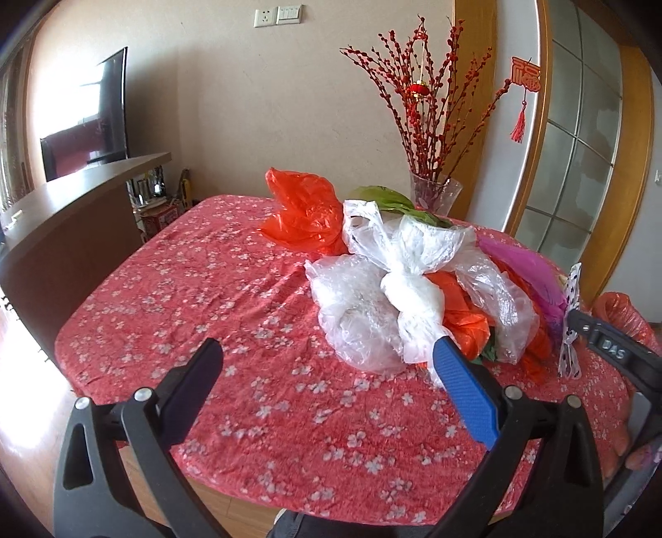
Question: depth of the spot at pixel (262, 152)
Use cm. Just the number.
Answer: 84.9

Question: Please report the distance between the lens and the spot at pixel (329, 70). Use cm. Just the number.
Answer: 64.1

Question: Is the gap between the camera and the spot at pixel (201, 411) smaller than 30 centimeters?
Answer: yes

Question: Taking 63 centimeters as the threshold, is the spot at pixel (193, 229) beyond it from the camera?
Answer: no

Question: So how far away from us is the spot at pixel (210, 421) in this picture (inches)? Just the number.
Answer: 5.2

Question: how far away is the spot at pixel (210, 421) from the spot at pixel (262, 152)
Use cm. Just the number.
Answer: 91.0

